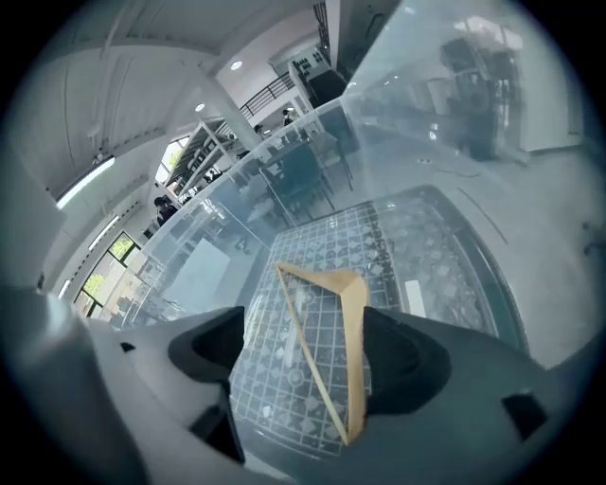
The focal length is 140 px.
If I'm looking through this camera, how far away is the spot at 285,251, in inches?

The camera is 19 inches from the spot at 285,251.

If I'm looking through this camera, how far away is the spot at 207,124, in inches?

The camera is 60 inches from the spot at 207,124.

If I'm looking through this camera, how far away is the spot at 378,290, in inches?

The camera is 10 inches from the spot at 378,290.

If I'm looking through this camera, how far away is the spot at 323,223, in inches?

The camera is 19 inches from the spot at 323,223.

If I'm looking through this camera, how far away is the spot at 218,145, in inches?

The camera is 64 inches from the spot at 218,145.

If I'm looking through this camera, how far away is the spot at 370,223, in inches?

The camera is 14 inches from the spot at 370,223.

